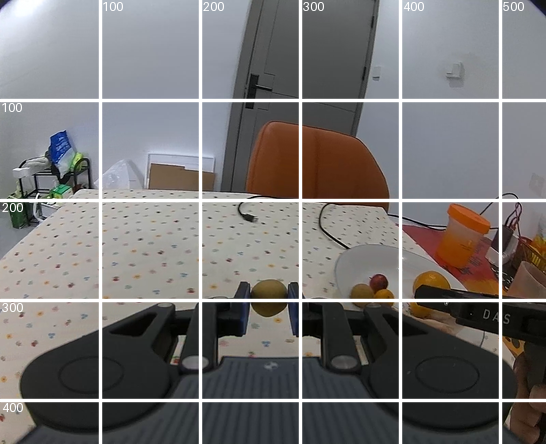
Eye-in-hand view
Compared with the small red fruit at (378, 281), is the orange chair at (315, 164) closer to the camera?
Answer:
nope
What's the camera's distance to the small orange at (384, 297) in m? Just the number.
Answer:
0.256
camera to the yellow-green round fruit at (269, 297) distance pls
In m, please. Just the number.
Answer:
0.140
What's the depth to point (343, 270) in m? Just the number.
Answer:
0.283
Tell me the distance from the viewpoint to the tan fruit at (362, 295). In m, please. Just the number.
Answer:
0.256
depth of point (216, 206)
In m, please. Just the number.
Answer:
0.456
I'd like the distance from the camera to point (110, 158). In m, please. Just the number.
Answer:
1.471
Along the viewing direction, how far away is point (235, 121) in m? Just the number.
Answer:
1.518
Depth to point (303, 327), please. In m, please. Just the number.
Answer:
0.100
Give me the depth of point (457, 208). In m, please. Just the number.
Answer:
0.400
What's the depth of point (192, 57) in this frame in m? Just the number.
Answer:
1.286
